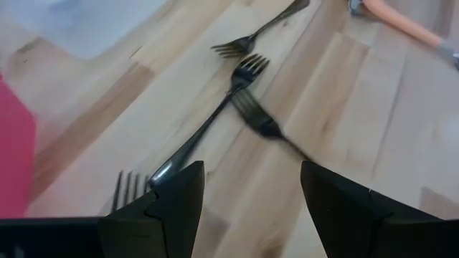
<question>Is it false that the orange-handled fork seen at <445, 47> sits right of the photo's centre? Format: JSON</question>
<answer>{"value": "no"}</answer>
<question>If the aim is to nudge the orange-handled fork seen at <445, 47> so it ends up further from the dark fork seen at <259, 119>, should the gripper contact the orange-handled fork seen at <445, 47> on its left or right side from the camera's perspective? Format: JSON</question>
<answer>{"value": "left"}</answer>
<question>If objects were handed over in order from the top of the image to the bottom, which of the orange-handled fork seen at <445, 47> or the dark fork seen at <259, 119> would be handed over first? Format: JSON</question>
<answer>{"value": "the orange-handled fork"}</answer>
